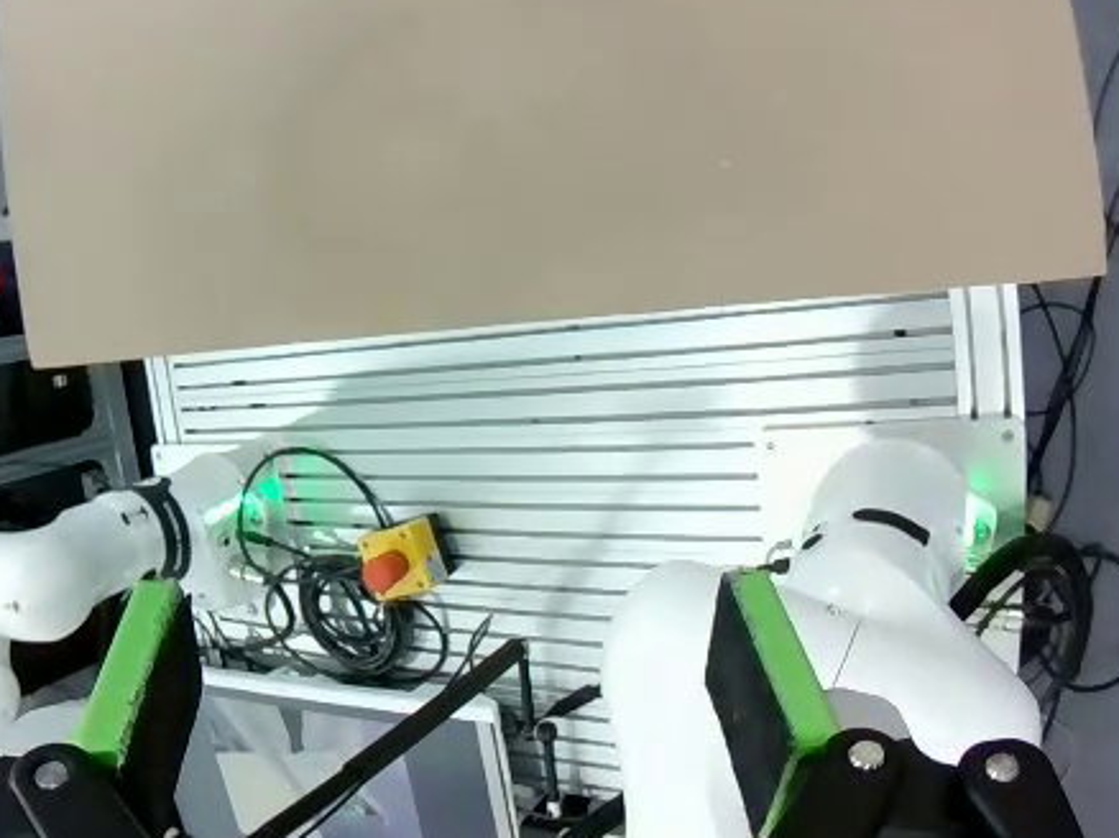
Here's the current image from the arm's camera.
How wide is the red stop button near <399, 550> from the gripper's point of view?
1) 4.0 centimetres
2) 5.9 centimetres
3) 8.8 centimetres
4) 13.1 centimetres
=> 3
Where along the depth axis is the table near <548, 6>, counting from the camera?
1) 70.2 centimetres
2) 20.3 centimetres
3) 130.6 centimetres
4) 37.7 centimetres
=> 1
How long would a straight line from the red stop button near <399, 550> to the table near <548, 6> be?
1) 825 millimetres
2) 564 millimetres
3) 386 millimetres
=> 2
